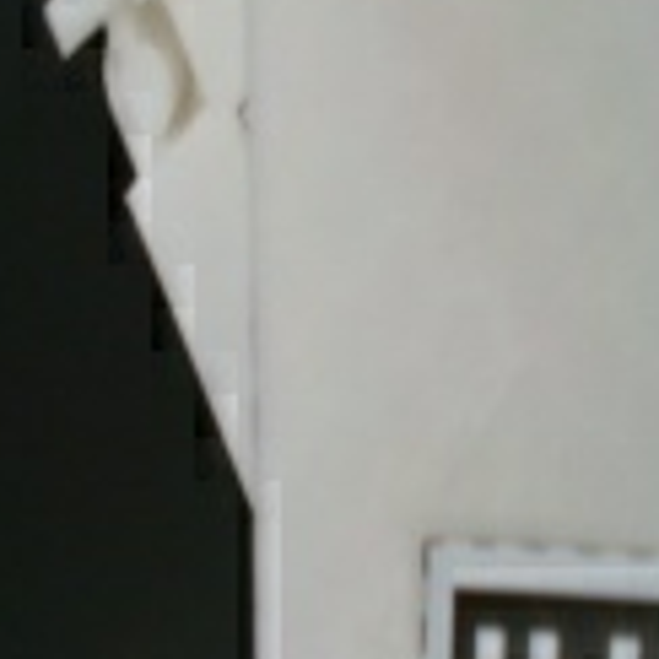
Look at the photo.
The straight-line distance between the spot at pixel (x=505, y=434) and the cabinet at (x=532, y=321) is 0.6 centimeters.
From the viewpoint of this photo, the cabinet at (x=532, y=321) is 7.6 centimeters away.
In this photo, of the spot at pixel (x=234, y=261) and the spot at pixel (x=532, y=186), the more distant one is the spot at pixel (x=234, y=261).
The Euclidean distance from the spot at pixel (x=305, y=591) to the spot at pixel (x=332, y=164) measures 2.3 centimeters.
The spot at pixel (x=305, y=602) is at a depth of 8.0 centimeters.
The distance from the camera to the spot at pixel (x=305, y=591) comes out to 8.0 centimeters.
